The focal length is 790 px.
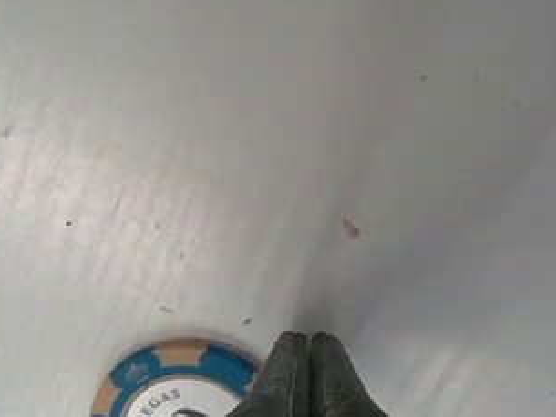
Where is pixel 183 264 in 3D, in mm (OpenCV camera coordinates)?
(-18, 11, 148)

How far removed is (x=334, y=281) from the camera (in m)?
0.15

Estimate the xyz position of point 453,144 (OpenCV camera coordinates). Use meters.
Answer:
(0.031, -0.011, 0.138)

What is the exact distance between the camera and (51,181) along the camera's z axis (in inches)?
5.72

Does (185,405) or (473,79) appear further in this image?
(185,405)

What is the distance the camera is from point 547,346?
14.8 cm

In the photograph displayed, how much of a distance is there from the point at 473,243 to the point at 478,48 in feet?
0.12

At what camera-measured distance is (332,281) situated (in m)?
0.15

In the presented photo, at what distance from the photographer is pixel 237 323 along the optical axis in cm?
15.1

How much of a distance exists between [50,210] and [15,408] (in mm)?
44

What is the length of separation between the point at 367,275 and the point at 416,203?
0.66 inches

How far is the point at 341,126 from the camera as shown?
13.8 cm

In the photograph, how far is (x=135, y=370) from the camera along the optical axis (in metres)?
0.15

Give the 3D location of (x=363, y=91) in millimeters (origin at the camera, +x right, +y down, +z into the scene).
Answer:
(15, -20, 136)

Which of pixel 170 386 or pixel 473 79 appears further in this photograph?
pixel 170 386

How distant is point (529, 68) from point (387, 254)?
0.04 m

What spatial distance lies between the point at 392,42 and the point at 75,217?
0.214 ft

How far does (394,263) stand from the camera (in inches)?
5.72

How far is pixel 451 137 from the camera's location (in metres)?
0.14

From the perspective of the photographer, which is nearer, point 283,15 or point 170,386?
point 283,15

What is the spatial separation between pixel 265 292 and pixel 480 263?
41 mm
